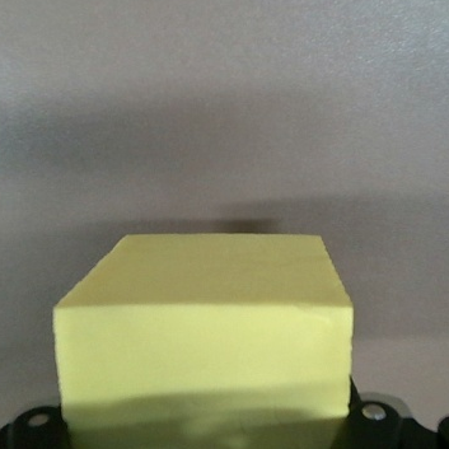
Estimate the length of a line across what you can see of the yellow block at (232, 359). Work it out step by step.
Physical span: about 6.2 cm
Edges: (56, 359), (350, 359)
Span in the image = 350 - 56 = 294 px
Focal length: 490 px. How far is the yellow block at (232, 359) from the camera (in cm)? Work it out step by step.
Distance from the camera = focal length * physical span / span in the image = 490 * 6.2 / 294 = 10.3 cm
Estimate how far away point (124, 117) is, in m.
0.19
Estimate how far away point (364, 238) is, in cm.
20.0
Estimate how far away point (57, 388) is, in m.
0.22
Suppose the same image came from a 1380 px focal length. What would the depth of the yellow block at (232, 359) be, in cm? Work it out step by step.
Distance from the camera = focal length * physical span / span in the image = 1380 * 6.2 / 294 = 29.1 cm
